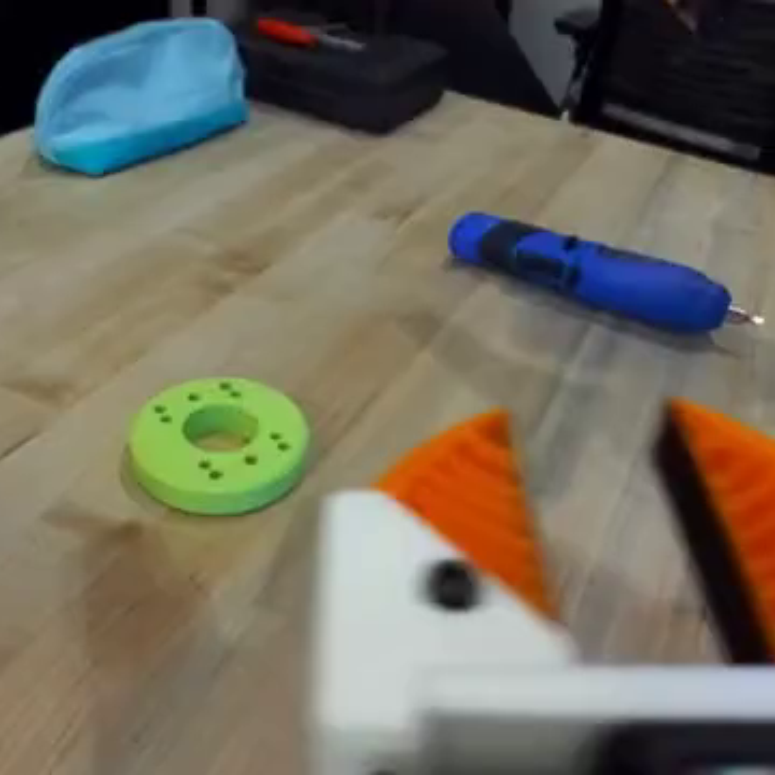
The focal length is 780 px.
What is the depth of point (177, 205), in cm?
63.1
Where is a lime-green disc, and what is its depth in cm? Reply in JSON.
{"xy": [220, 431], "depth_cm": 41.8}
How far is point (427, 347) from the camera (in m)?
0.51
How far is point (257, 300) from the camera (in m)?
0.53
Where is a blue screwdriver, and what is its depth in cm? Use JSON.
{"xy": [627, 283], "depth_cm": 54.2}
